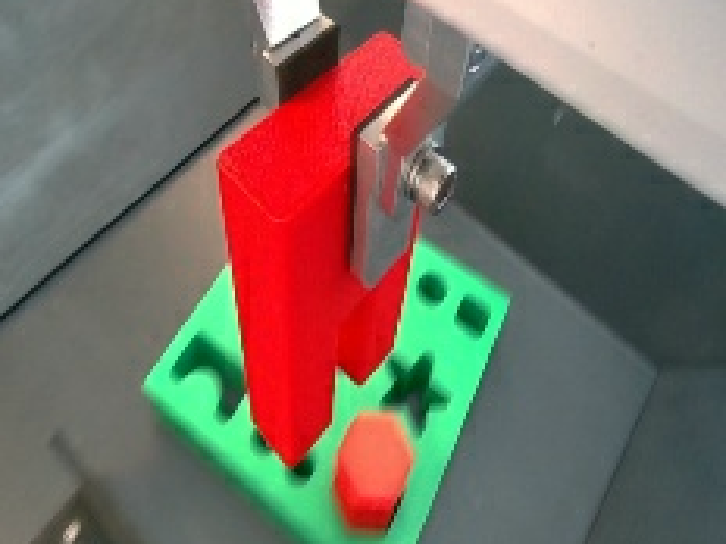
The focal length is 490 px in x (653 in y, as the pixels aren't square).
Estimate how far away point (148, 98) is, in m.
0.54
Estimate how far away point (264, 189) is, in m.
0.13
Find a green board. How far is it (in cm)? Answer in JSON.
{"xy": [452, 320], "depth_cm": 42.7}
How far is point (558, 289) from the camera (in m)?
0.50
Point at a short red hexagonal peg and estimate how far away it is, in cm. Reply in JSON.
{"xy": [377, 454], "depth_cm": 32.1}
